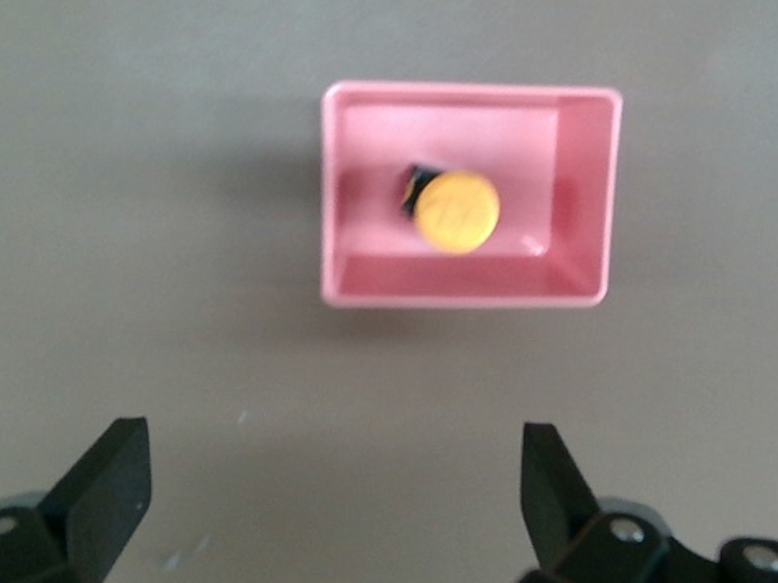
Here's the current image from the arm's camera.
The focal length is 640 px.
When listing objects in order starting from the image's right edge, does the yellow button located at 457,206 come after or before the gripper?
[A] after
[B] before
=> [B] before
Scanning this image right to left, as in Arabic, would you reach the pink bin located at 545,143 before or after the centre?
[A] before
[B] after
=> [A] before
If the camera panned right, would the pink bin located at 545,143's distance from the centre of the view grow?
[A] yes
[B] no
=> [B] no
